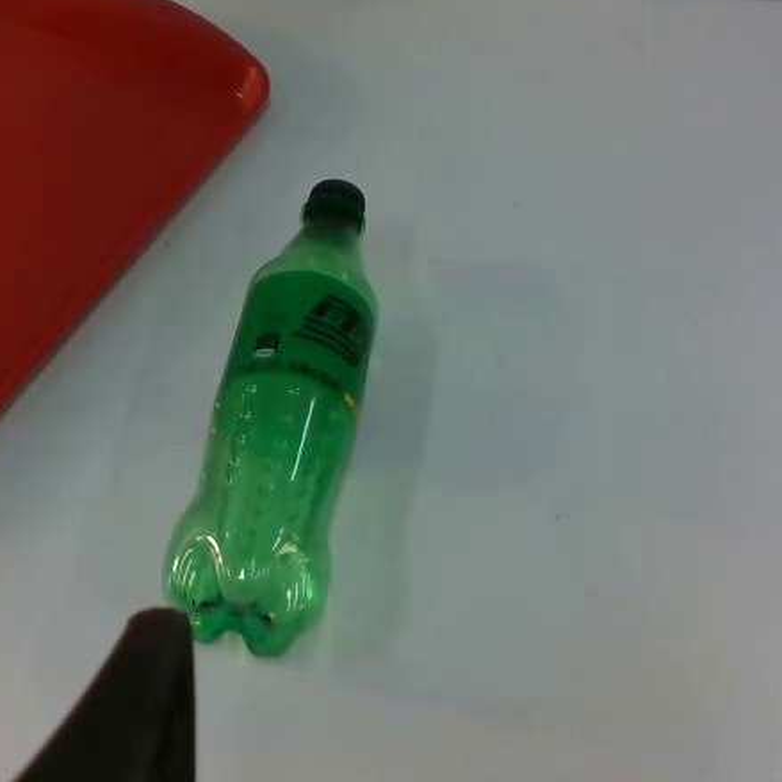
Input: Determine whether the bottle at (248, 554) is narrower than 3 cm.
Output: No
